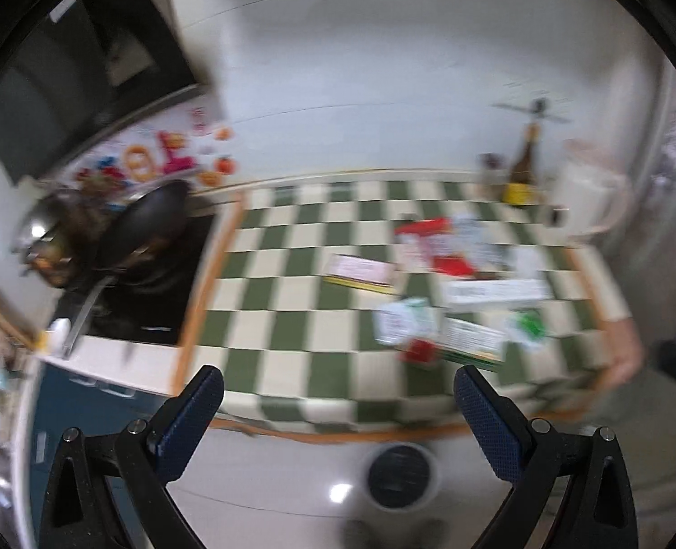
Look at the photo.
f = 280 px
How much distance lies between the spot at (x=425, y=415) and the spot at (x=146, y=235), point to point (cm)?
71.0 centimetres
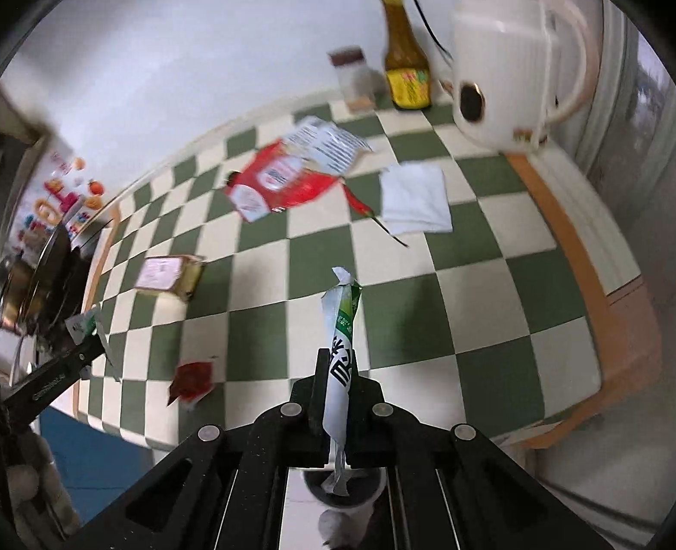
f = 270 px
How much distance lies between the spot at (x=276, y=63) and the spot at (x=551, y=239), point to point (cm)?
47.7 centimetres
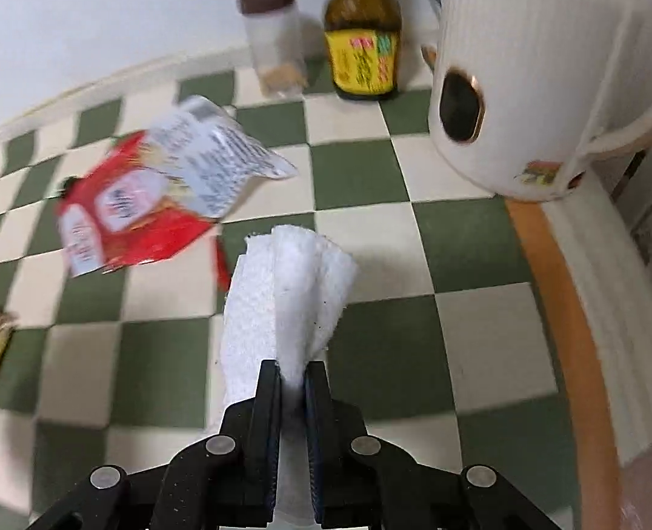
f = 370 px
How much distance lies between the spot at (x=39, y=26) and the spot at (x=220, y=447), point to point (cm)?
47.3 centimetres
